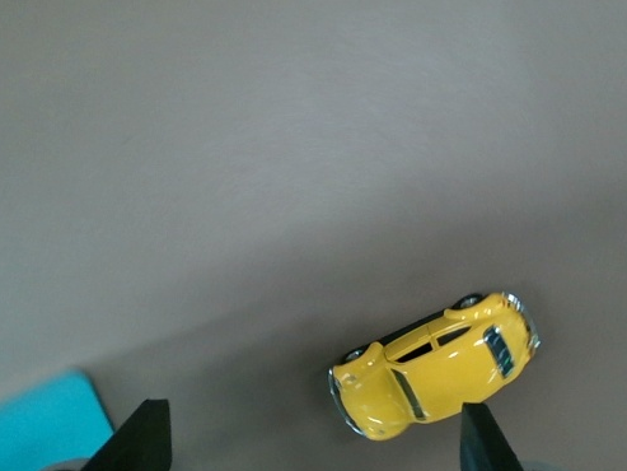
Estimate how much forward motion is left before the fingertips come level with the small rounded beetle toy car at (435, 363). Around 7.6 cm.
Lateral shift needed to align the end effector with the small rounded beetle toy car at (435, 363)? Right by 5.3 cm.
